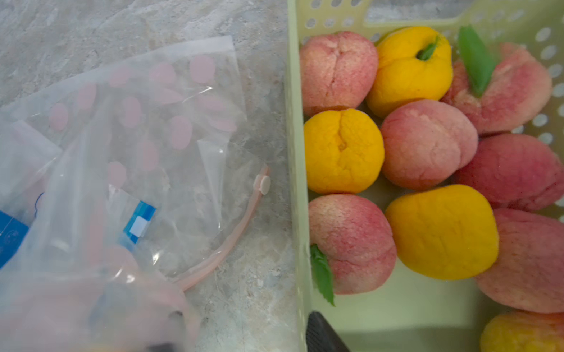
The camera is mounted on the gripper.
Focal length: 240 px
What's the depth to the point at (471, 231)? [mm] Leave out the unit.
=> 171
What's the depth to the point at (259, 26)? [mm] Leave out the unit.
=> 269
What's the depth to the point at (365, 342)? [mm] Leave out the unit.
=> 207
